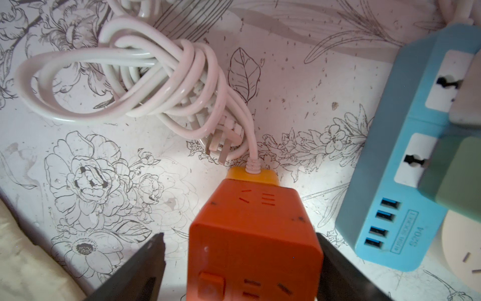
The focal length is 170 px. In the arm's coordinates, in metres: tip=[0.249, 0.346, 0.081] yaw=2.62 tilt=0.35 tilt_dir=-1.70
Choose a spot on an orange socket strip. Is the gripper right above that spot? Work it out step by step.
Orange socket strip: pixel (256, 256)
Where the gripper would land: (237, 243)
Gap right in the picture: about 0.011 m
Gap up in the picture: about 0.010 m, ignoring height (the point only appears below the landing spot because of the viewpoint)
Picture right, in the arm's axes = (cos(yaw), sin(yaw)) = (cos(2.62), sin(2.62)) = (-0.867, 0.498)
Picture up, in the arm's axes = (-sin(yaw), cos(yaw)) = (-0.498, -0.867)
Move = gap right * picture right + gap up * picture up = 0.011 * (-0.867, 0.498) + 0.010 * (-0.498, -0.867) = (-0.015, -0.003) m
Goal = tip + move = (0.249, 0.346) + (-0.015, -0.003) = (0.234, 0.343) m
Length of the move = sqrt((-0.015)^2 + (-0.003)^2) = 0.015 m
Lined up (within 0.02 m)? 0.015 < 0.02, so yes
